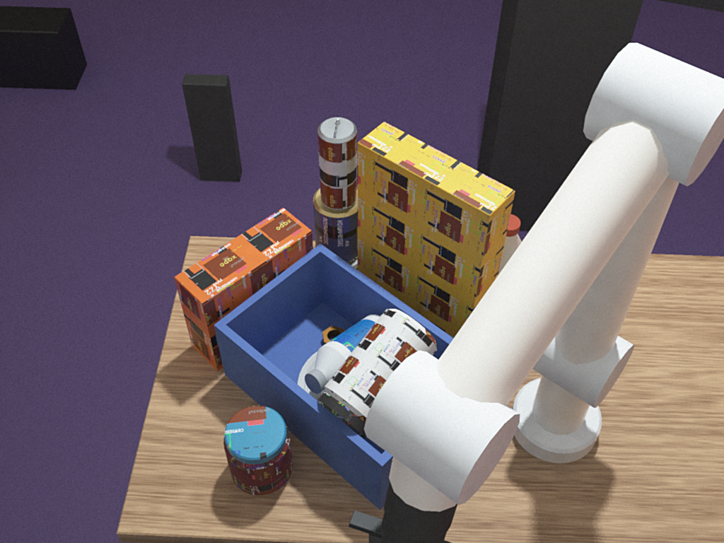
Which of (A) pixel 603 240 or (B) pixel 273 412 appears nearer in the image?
(A) pixel 603 240

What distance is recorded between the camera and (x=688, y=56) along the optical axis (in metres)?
3.135

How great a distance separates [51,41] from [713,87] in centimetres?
262.5

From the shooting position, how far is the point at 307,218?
8.432 feet

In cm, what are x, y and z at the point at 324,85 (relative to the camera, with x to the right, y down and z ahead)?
(-13.6, -68.0, 300.7)

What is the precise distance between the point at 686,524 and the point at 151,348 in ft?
5.112

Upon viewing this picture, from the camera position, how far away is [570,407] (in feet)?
3.386

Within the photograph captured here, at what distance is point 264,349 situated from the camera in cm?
120.8

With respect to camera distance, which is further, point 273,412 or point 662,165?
point 273,412

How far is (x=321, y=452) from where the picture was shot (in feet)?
3.555

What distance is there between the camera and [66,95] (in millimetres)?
2958

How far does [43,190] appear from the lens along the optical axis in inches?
104.02

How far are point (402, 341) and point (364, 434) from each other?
0.399 ft

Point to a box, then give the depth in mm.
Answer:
(428, 226), 1081 mm

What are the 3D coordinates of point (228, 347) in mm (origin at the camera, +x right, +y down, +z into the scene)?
(-180, 102, 1104)

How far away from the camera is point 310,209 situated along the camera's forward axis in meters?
2.594

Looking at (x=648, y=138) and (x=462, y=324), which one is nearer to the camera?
(x=648, y=138)

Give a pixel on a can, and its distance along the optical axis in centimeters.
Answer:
[338,163], 112.2 centimeters

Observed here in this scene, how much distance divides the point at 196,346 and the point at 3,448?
1117mm
